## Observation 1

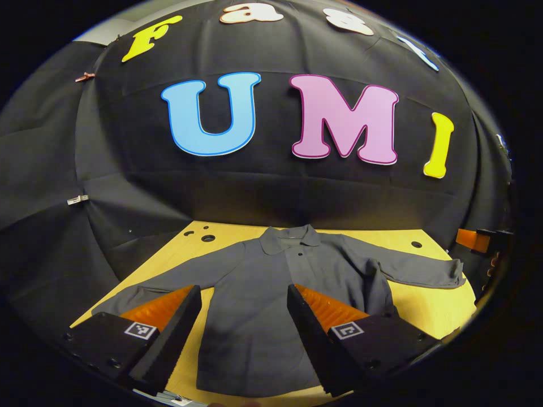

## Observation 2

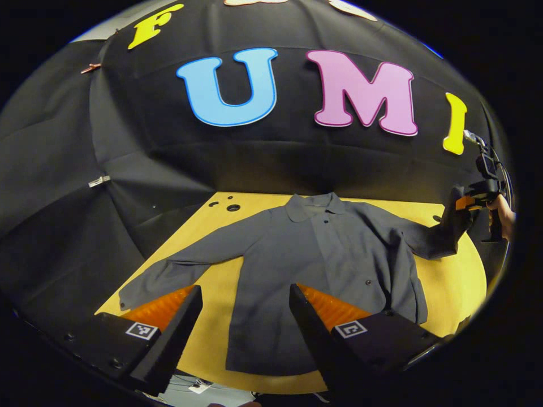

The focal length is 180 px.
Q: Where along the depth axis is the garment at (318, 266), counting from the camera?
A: 389 millimetres
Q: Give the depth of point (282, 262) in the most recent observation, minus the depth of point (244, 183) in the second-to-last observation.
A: -200 millimetres
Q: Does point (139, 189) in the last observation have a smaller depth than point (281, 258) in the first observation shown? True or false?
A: false
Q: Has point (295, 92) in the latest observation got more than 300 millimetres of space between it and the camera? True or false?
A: true
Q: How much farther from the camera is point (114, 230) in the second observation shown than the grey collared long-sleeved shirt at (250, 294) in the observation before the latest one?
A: 186 millimetres
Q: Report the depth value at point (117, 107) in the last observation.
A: 468 millimetres
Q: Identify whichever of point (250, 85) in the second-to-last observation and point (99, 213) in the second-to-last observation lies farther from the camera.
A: point (99, 213) in the second-to-last observation
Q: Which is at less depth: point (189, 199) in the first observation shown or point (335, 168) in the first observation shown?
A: point (335, 168) in the first observation shown
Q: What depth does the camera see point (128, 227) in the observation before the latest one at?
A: 624 millimetres
